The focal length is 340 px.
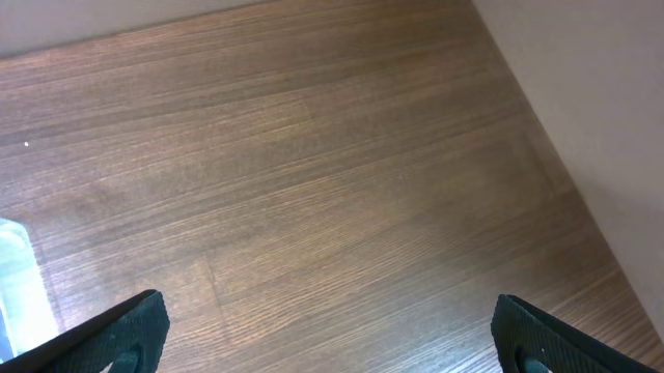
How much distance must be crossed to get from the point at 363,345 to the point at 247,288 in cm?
14.0

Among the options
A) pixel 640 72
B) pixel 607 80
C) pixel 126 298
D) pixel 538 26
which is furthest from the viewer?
pixel 538 26

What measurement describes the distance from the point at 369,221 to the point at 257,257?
135mm

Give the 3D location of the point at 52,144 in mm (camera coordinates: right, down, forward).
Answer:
(-295, -43, 355)

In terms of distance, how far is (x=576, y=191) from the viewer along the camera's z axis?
0.470m

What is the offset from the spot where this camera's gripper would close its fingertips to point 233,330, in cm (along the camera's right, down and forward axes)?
(-9.7, 11.4, 24.8)

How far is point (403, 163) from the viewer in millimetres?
428

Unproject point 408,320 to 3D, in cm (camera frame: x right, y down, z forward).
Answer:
(9.0, 15.4, 38.0)

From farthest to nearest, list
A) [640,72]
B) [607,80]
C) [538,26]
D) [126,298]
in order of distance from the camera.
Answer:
[538,26], [607,80], [640,72], [126,298]

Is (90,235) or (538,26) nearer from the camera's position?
(90,235)

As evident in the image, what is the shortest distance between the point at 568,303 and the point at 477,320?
0.432 feet

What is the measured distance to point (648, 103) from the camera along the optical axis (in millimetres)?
368

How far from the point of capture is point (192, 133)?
1.268 feet

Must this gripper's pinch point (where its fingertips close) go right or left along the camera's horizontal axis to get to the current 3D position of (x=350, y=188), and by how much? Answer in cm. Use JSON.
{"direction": "right", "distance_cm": 2.6}

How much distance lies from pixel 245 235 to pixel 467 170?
29.4 centimetres

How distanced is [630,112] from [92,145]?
23.91 inches

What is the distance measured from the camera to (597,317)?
16.81 inches

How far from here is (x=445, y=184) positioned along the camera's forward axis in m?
0.432

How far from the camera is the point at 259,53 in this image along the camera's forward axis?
429 mm

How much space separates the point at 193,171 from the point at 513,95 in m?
0.452

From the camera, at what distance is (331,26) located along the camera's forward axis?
461mm

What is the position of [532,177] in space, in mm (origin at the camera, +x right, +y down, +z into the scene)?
(281, -10, 462)

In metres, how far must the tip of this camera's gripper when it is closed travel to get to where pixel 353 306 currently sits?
0.296

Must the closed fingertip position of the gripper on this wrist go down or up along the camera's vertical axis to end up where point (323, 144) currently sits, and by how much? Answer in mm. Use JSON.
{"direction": "up", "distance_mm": 85}

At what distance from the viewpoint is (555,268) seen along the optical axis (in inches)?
17.03

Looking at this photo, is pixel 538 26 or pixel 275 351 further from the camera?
pixel 538 26

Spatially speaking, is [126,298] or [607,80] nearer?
[126,298]
